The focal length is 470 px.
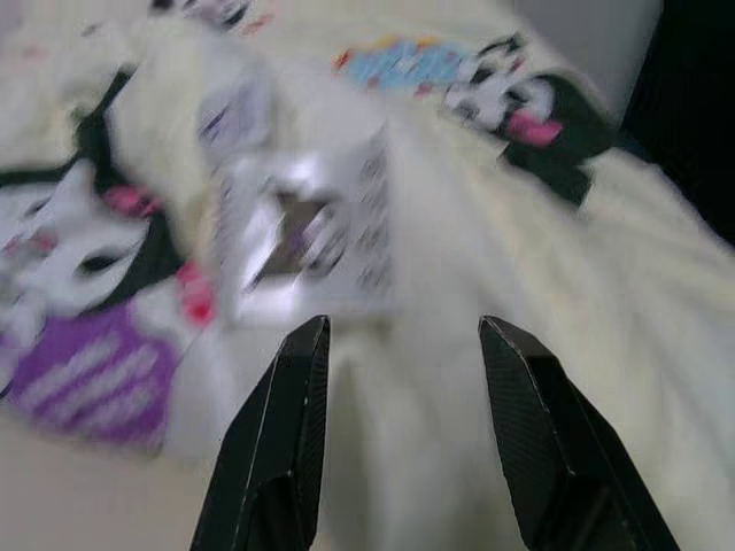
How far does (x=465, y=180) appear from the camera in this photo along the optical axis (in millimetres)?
310

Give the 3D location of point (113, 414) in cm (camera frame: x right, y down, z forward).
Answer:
(-11.9, 6.7, 21.7)

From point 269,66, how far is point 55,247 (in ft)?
0.460

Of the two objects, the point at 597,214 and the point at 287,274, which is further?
the point at 597,214

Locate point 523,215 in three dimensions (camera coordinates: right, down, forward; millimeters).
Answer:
(96, -34, 290)

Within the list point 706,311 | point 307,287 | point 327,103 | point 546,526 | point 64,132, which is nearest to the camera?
point 546,526

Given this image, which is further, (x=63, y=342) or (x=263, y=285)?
(x=63, y=342)

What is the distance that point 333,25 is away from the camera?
0.535 meters

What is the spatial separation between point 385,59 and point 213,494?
0.462 m

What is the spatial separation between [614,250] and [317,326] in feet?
0.740

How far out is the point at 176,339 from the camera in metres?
0.206

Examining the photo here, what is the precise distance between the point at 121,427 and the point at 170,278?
0.244ft

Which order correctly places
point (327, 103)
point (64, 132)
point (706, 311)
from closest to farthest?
point (327, 103) < point (706, 311) < point (64, 132)

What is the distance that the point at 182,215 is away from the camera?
0.237 metres

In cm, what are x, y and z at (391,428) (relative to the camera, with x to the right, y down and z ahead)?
(0.6, 4.5, 13.4)

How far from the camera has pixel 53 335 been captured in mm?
217

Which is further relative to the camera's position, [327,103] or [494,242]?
[494,242]

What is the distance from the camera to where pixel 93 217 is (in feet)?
0.800

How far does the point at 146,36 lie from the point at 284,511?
35.9 cm

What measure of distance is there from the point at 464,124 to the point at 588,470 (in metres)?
0.339

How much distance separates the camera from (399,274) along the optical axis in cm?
14.3

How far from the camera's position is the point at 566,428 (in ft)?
0.244

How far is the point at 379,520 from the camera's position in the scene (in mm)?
121
